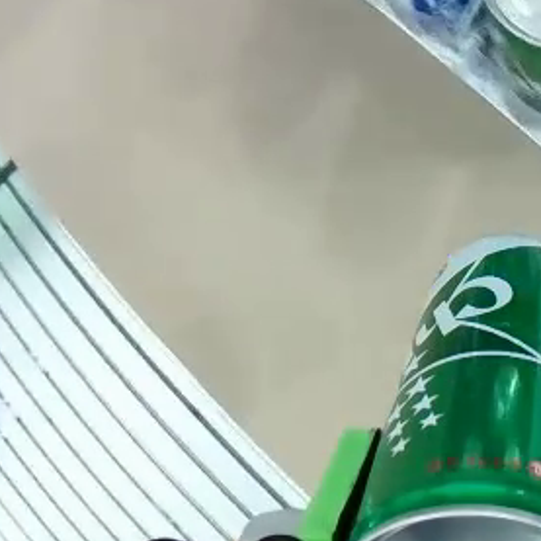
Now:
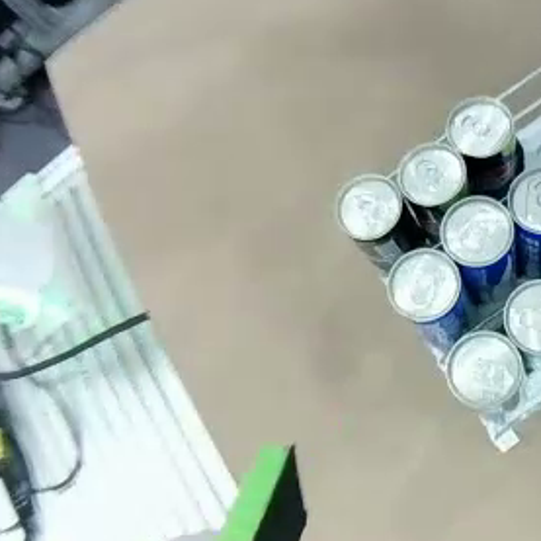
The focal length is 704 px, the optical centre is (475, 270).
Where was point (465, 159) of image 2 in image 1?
out of view
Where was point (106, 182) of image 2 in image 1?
out of view
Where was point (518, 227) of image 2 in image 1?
out of view
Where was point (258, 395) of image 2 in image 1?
[169, 203]
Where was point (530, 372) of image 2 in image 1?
out of view
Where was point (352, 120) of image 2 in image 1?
out of view
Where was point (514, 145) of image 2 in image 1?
out of view
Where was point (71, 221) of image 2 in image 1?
out of view
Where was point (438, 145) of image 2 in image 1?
out of view
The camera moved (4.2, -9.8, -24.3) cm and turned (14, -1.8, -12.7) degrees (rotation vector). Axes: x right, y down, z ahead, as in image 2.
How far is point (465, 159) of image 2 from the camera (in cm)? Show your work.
Match in image 1: out of view, so can't triangulate
Estimated depth ≈ 53.7 cm
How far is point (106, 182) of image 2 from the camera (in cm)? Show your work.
Match in image 1: out of view, so can't triangulate
Estimated depth ≈ 69.8 cm
